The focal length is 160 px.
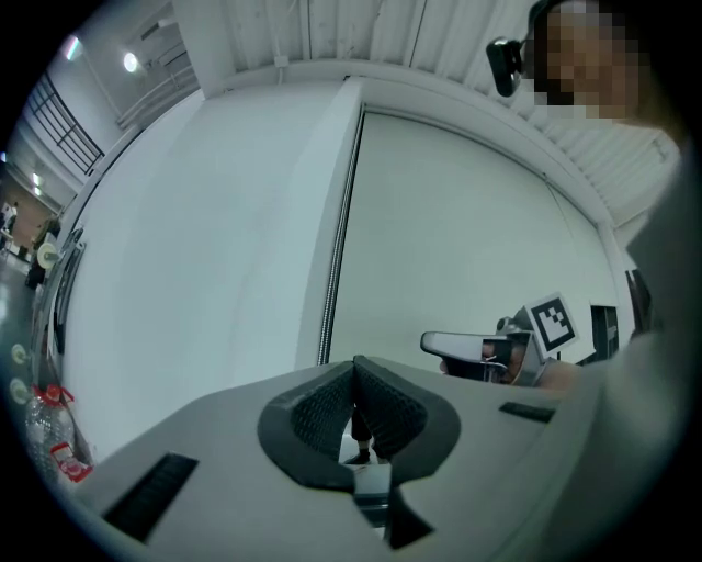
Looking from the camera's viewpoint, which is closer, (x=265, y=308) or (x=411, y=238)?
(x=265, y=308)

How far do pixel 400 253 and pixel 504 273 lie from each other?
1.348 feet

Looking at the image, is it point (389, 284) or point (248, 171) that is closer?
point (248, 171)

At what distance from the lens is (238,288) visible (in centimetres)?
23.2

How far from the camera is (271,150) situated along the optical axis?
12.85 inches

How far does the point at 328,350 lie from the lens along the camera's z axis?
39.6 cm

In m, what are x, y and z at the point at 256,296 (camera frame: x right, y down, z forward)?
(-0.142, 0.026, 0.230)

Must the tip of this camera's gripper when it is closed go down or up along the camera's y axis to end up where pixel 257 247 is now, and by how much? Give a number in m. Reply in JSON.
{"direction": "up", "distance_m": 0.108}

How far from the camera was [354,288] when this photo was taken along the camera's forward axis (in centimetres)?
44.1

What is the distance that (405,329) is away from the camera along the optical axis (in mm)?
411

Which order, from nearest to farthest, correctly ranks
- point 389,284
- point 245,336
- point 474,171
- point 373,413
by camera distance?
point 373,413
point 245,336
point 389,284
point 474,171

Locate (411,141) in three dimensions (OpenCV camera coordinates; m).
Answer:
(0.316, -0.715, 0.670)

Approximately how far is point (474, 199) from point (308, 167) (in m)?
0.682

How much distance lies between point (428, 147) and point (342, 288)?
845 mm

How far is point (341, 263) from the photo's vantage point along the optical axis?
465mm

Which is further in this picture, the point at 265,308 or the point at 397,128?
the point at 397,128

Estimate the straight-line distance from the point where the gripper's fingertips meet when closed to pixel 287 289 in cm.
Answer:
16.5

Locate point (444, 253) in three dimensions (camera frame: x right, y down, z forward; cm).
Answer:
(30.2, -8.7, 48.3)

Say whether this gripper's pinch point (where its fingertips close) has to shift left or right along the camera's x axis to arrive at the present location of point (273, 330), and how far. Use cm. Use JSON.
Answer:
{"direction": "left", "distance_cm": 11.7}

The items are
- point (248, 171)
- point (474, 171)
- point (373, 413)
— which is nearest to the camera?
point (373, 413)

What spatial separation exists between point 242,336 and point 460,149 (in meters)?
1.234

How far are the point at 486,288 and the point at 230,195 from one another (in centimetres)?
74.8

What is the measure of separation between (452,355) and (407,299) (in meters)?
0.275

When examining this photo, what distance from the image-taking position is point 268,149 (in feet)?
1.076

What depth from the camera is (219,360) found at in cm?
19.9

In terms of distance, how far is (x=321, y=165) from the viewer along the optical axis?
311mm

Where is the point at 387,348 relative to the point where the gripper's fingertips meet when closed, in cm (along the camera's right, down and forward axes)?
(8.7, 12.1, 28.7)
